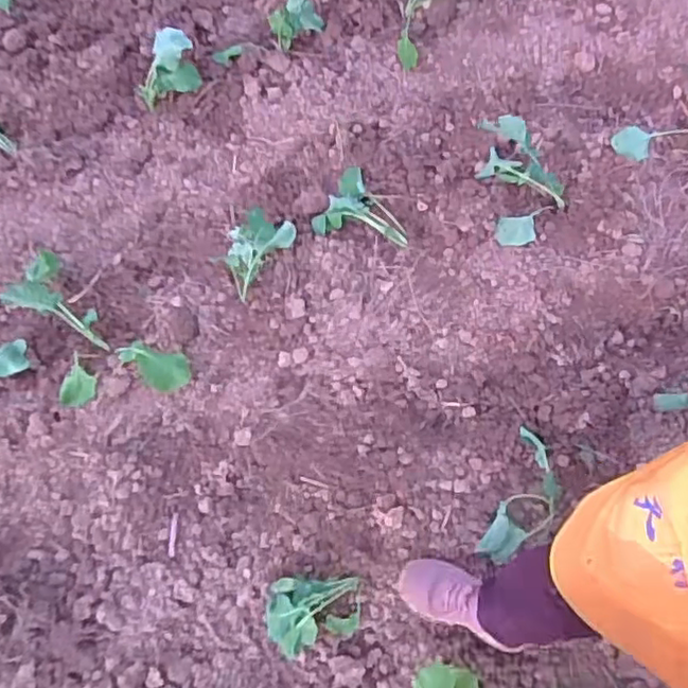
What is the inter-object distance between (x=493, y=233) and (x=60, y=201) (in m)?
1.079

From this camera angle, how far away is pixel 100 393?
1.481 metres

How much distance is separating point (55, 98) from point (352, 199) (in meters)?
0.958

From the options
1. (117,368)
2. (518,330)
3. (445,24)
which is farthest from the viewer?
(445,24)

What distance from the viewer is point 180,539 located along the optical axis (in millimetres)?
1371

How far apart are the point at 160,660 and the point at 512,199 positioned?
116.5cm

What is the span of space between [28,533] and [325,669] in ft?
2.183

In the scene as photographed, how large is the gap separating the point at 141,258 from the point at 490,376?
87.9 centimetres

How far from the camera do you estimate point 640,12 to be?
1605mm

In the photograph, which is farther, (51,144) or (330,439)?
(51,144)

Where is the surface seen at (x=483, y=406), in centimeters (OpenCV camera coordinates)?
(28.9, 11.9, 131.8)

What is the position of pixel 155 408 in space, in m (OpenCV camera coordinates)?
(-0.395, 0.128, 1.484)

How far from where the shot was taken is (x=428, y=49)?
5.509ft

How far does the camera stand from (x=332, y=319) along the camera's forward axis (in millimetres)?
1412

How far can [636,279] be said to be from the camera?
1.359 m

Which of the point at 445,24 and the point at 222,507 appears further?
the point at 445,24

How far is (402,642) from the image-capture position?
1.231m

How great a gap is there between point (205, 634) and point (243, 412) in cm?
41.6

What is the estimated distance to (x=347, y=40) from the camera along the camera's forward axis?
1732mm

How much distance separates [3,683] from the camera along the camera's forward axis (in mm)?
1288

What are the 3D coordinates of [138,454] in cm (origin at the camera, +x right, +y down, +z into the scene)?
(-41.2, 21.5, 143.2)

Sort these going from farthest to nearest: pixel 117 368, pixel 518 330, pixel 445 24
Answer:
pixel 445 24 > pixel 117 368 > pixel 518 330
